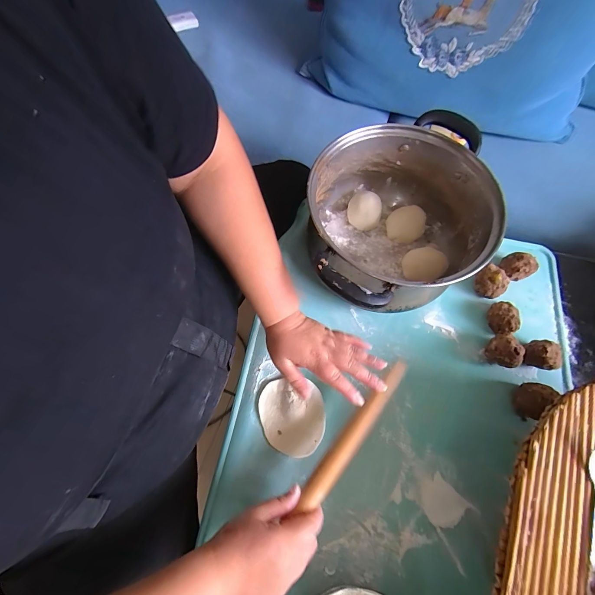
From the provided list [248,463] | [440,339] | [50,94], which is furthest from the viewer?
[440,339]

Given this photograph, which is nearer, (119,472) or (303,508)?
(119,472)

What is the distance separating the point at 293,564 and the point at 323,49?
3.254 ft

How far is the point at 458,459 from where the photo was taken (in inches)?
16.04

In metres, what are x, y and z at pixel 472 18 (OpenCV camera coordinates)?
(0.333, -0.530, 0.565)

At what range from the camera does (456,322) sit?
0.486m

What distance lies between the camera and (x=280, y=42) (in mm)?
913

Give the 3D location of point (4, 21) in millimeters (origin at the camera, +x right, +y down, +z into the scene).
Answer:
(-122, -115, 124)

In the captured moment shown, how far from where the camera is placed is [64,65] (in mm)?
146

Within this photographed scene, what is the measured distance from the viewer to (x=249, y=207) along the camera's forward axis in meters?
0.329

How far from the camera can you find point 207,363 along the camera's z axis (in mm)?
325

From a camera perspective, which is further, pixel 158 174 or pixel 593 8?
pixel 593 8

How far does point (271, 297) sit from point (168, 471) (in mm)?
219

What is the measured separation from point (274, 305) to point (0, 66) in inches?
10.84

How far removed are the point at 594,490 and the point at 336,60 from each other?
0.890 meters

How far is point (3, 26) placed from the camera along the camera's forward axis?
12.4cm

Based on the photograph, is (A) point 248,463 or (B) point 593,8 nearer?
(A) point 248,463

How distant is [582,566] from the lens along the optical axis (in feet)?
0.870

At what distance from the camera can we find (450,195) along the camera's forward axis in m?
0.476

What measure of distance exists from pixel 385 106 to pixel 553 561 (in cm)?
83.0

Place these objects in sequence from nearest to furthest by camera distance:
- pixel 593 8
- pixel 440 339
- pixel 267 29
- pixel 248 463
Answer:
1. pixel 248 463
2. pixel 440 339
3. pixel 593 8
4. pixel 267 29

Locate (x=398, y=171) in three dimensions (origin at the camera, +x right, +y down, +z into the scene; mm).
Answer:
(170, -212, 501)

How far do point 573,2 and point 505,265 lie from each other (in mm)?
514
